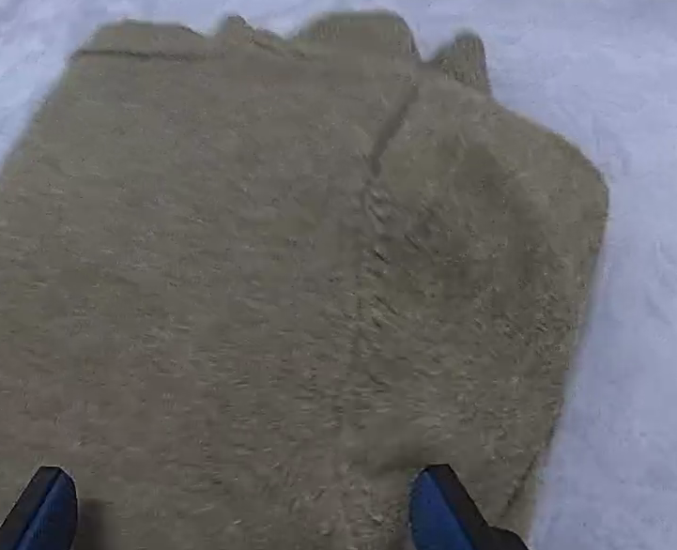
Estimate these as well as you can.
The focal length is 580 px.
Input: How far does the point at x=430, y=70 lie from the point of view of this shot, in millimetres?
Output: approx. 186 millimetres
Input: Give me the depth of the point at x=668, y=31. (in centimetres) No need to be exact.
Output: approx. 21 centimetres
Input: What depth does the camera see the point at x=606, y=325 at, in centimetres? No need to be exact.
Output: approx. 16 centimetres
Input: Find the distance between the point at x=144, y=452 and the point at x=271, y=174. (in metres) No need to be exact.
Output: approx. 0.09 metres
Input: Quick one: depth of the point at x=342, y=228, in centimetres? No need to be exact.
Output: approx. 15 centimetres
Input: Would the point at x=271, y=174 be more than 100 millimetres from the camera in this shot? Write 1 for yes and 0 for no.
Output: 1
